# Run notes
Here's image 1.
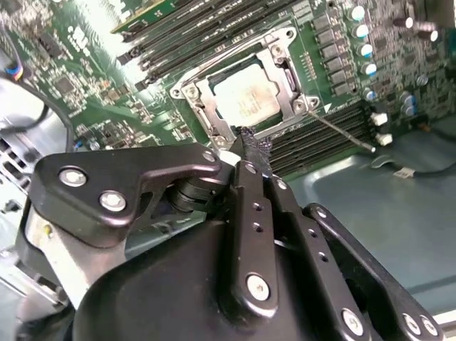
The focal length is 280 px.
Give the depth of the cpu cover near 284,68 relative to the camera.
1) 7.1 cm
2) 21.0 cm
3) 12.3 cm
2) 21.0 cm
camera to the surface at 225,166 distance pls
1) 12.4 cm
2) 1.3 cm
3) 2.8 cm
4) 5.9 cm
1) 12.4 cm
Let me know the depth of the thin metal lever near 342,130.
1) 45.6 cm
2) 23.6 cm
2) 23.6 cm
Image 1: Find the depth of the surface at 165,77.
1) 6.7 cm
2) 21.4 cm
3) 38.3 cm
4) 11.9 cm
2) 21.4 cm
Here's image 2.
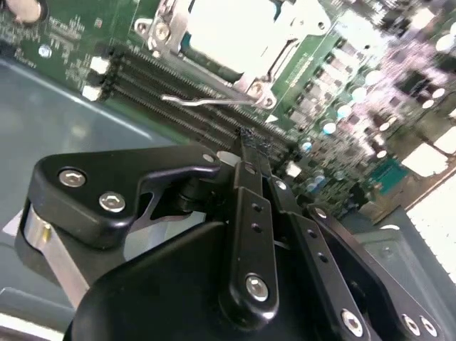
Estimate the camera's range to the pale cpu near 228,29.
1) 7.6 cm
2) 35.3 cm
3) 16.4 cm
3) 16.4 cm
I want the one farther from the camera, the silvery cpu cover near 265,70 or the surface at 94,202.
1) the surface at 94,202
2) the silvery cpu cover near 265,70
2) the silvery cpu cover near 265,70
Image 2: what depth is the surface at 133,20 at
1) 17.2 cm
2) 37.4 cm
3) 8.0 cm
1) 17.2 cm
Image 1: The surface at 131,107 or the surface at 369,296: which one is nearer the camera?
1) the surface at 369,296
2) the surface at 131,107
1) the surface at 369,296
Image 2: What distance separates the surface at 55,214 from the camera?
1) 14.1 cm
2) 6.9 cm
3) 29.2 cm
2) 6.9 cm
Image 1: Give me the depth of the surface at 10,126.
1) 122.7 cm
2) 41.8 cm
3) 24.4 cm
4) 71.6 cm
3) 24.4 cm
